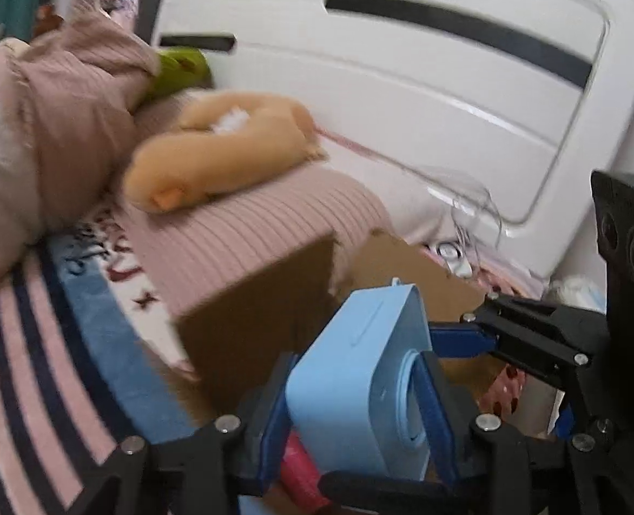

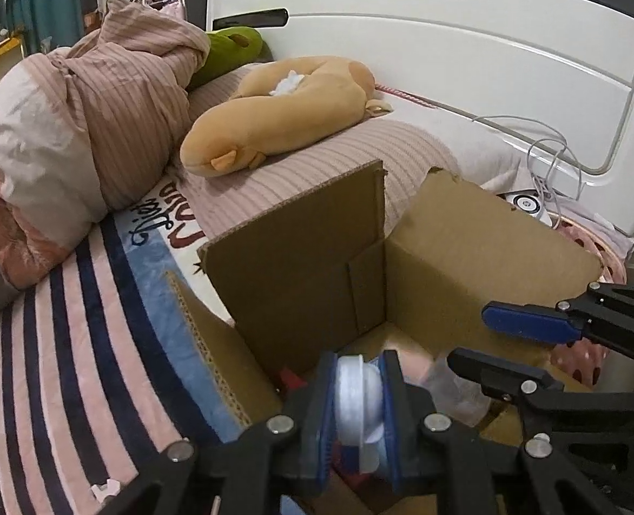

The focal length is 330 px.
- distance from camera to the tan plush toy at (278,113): 0.41 m
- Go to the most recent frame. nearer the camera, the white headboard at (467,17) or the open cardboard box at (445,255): The open cardboard box
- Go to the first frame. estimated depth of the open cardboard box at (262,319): 0.23 m
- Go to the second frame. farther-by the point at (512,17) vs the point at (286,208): 0.15 m
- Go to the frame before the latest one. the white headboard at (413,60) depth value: 0.49 m
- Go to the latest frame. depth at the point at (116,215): 0.56 m
